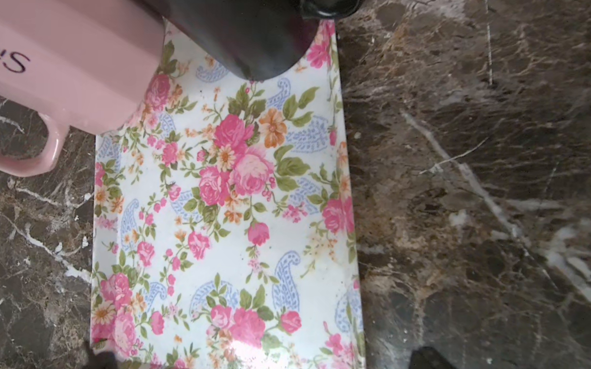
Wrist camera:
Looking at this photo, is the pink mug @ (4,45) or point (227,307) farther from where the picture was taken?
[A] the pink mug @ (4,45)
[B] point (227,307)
B
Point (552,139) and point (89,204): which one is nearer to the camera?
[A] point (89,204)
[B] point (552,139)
B
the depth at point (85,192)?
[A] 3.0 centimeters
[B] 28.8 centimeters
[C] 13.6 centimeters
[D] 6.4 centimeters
B
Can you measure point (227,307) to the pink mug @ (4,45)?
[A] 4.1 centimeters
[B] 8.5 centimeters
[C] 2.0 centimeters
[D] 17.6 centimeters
D
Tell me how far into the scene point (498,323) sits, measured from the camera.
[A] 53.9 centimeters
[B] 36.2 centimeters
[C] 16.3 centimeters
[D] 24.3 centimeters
C
